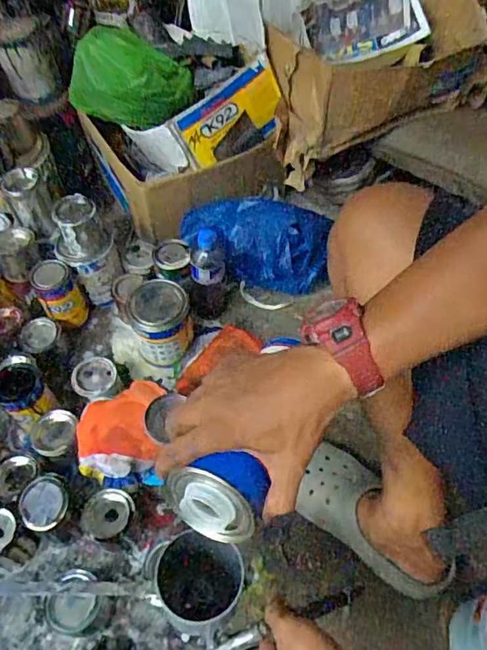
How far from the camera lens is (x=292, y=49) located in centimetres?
83.8

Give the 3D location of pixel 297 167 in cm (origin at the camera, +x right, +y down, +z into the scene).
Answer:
(10.4, -30.1, 97.5)

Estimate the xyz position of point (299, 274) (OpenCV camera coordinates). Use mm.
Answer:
(104, -94, 942)

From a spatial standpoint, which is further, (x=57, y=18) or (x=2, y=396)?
(x=57, y=18)

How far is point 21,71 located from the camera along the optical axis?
3.367 feet

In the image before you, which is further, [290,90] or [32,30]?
[32,30]

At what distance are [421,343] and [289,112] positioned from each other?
2.339 feet

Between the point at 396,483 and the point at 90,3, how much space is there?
3.989 ft

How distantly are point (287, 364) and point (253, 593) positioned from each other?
1.548 feet

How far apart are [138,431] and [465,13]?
0.905 metres

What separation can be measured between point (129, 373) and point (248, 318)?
0.821 ft

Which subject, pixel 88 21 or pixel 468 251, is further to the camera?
pixel 88 21

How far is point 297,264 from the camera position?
927mm

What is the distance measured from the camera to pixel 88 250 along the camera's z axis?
908mm

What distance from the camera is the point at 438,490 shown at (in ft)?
1.891

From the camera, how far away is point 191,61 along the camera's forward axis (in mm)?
962

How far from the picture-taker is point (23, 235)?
0.916 meters

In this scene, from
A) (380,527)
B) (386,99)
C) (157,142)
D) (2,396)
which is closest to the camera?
(380,527)

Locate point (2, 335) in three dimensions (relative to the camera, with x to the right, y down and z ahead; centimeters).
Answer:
(-41.3, 1.7, 87.3)

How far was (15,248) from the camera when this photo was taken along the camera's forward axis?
35.65 inches

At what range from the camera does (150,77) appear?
2.884ft

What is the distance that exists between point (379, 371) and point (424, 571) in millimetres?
391

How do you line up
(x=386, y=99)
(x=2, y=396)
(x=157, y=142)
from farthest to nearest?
1. (x=157, y=142)
2. (x=386, y=99)
3. (x=2, y=396)
